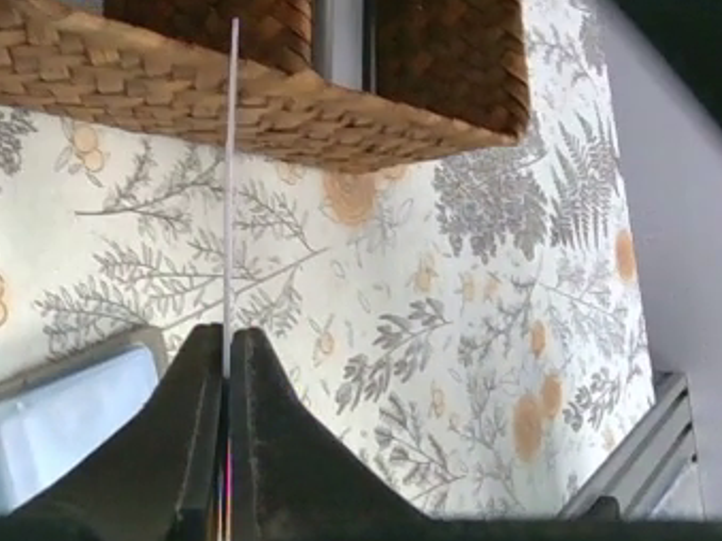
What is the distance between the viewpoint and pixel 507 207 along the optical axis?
557mm

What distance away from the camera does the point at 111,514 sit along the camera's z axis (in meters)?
0.07

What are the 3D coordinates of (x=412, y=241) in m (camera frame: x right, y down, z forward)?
(0.024, -0.015, 0.463)

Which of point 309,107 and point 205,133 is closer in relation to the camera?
point 309,107

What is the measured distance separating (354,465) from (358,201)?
340 millimetres

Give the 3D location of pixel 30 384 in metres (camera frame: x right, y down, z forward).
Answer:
(-0.099, 0.034, 0.266)

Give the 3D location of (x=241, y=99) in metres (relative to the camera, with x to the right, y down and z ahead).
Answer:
(-0.036, -0.050, 0.265)

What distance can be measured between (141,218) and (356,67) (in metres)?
0.14

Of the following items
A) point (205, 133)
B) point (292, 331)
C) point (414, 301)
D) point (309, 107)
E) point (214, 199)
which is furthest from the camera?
point (414, 301)

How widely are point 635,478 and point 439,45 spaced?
16.40 inches

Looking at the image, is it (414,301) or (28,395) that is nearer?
(28,395)

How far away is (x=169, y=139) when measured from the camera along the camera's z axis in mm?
324

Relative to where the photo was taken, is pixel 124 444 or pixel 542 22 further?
pixel 542 22

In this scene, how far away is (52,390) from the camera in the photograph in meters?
0.26

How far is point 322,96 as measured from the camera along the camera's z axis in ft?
0.90

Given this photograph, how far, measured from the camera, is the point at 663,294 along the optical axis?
2.615 feet

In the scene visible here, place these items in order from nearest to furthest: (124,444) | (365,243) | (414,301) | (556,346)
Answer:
(124,444) → (365,243) → (414,301) → (556,346)

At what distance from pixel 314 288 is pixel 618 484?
0.37 meters

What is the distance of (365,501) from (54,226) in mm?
225

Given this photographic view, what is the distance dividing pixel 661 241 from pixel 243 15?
577 mm

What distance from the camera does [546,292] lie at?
59.7 centimetres

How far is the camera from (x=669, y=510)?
75.4cm

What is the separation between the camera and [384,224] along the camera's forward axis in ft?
1.45
